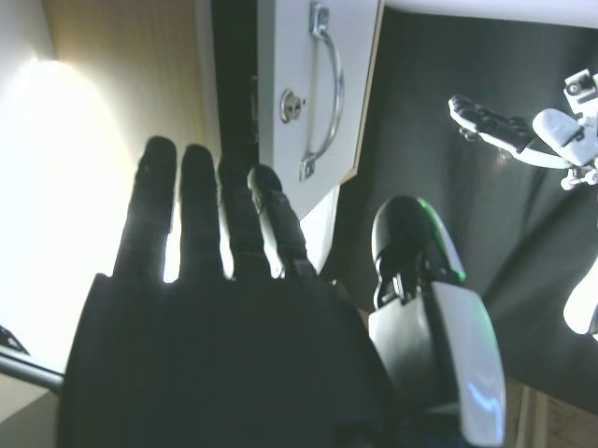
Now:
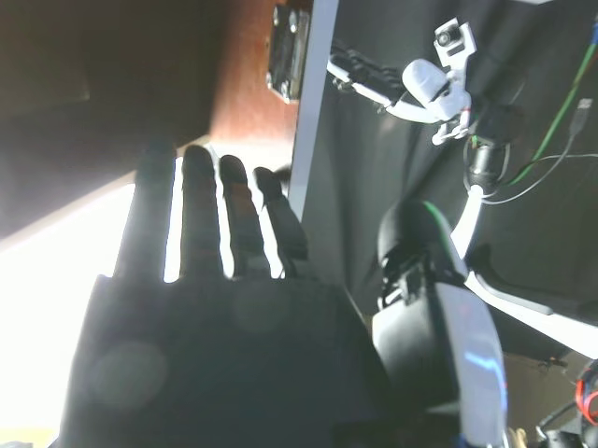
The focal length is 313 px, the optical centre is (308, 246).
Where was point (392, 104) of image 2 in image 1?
[518, 150]
